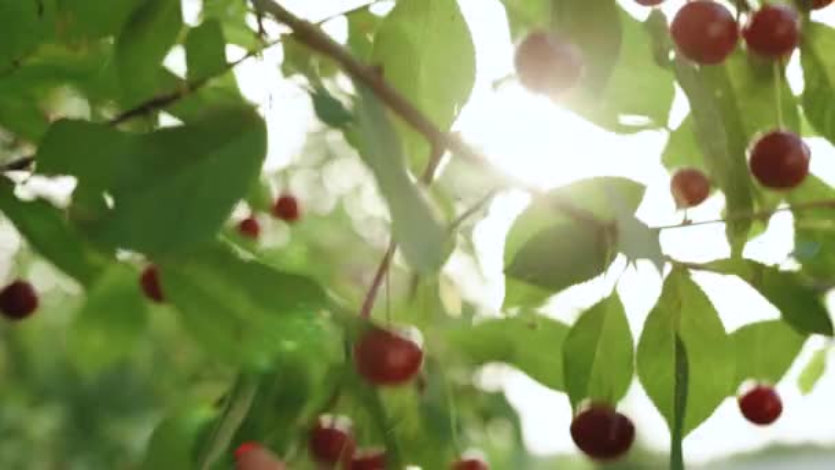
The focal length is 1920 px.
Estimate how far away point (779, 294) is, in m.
0.580
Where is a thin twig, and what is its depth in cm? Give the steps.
Position in the image: (378, 281)
Endpoints: (361, 318), (393, 239)
Apparent size = sqrt((393 - 361)**2 + (318 - 239)**2) = 85 px
Physical size ~ 2.6 cm
Depth = focal length * physical size / apparent size = 1920 * 2.6 / 85 = 58.7 cm
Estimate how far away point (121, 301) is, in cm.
67.6
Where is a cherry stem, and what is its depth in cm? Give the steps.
Position in the image: (779, 91)
Endpoints: (778, 61), (780, 128)
Apparent size = sqrt((780 - 778)**2 + (128 - 61)**2) = 67 px
Physical size ~ 2.1 cm
Depth = focal length * physical size / apparent size = 1920 * 2.1 / 67 = 60.2 cm
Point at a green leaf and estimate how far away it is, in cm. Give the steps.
Position in the image: (158, 176)
Endpoints: (46, 173), (260, 168)
Apparent size = sqrt((260 - 46)**2 + (173 - 168)**2) = 214 px
Physical size ~ 5.2 cm
Depth = focal length * physical size / apparent size = 1920 * 5.2 / 214 = 46.7 cm
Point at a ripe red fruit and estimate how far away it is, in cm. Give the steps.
Position in the image: (548, 63)
Endpoints: (517, 51), (580, 76)
Apparent size = sqrt((580 - 517)**2 + (76 - 51)**2) = 68 px
Physical size ~ 1.8 cm
Depth = focal length * physical size / apparent size = 1920 * 1.8 / 68 = 50.8 cm
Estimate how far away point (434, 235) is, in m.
0.431
